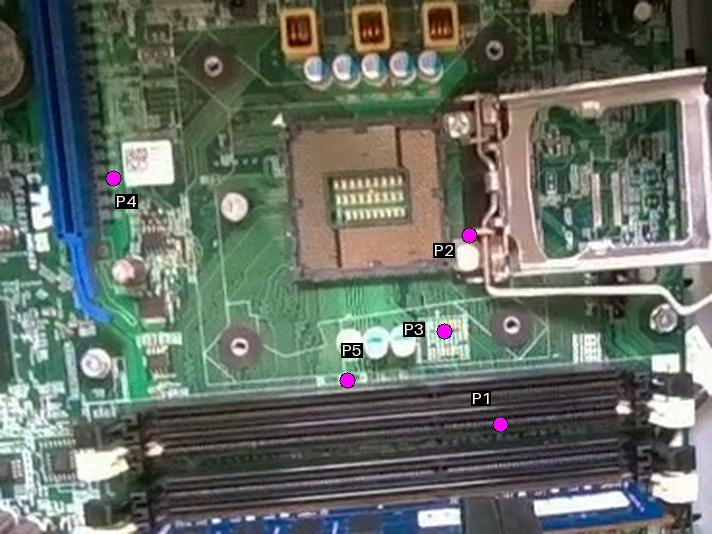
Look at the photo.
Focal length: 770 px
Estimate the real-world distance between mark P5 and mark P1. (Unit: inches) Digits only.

1.7

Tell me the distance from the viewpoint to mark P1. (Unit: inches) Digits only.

8.1

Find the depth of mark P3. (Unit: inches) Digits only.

8.3

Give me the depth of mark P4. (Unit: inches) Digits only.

8.4

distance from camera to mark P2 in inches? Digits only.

8.2

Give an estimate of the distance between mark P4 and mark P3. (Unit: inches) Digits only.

3.8

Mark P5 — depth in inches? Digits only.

8.4

